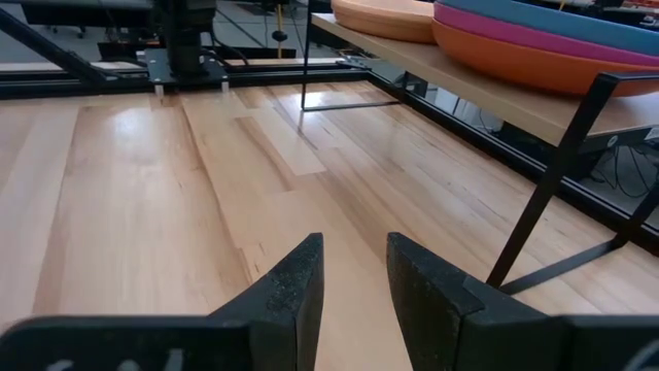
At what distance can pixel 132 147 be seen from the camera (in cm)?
40.8

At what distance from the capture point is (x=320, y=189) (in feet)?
1.242

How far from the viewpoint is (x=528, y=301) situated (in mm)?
274

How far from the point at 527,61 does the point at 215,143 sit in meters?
0.354

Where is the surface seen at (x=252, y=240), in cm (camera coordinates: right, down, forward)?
(-6.7, 4.7, 30.0)

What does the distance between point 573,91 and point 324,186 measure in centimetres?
24.2

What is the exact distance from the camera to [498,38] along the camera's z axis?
0.763 ft

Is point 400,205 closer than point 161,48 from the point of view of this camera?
Yes

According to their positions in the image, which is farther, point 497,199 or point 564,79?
point 497,199

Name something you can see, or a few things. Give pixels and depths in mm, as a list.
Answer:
- pink plate [515, 33]: 224 mm
- orange plate [515, 63]: 241 mm

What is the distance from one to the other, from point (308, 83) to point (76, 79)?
1.291ft

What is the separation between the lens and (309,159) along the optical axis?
16.99 inches

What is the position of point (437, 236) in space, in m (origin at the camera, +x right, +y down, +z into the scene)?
(0.109, 0.048, 0.333)

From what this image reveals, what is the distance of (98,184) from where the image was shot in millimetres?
342

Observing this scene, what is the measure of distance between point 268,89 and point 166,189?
0.346m

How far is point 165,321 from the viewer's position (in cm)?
3.5

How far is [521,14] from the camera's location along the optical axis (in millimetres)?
232

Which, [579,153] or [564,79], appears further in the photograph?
[564,79]
